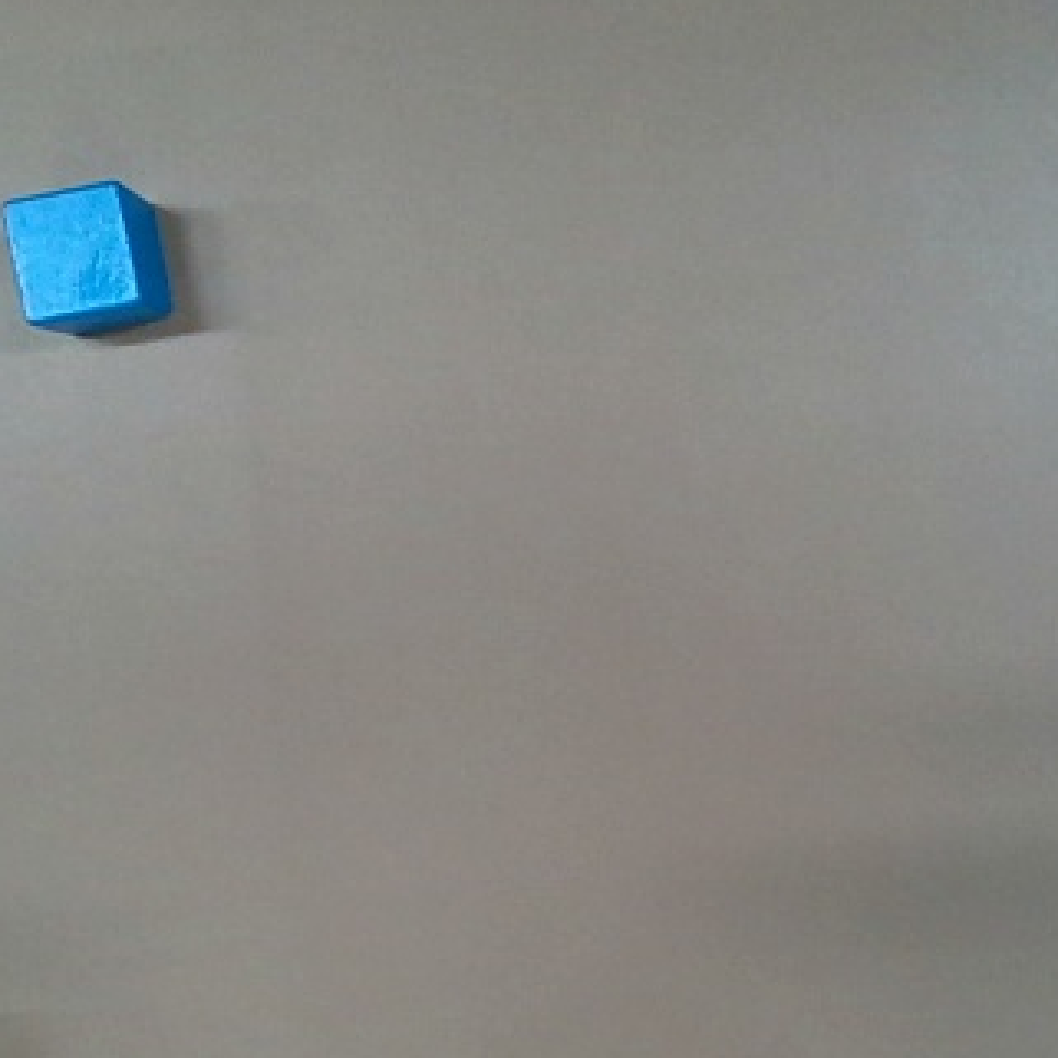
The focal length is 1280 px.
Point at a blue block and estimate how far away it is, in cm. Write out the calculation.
Pixel: (90, 271)
Edge pixels: (18, 273), (160, 245)
Apparent span = sqrt((160 - 18)^2 + (273 - 245)^2) = 145 px
Actual span ≈ 5.9 cm
Distance = focal length * actual span / apparent span = 1280 * 5.9 / 145 = 52.1 cm
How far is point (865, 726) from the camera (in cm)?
57.8
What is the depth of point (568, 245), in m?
0.544
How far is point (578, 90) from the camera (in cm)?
53.2
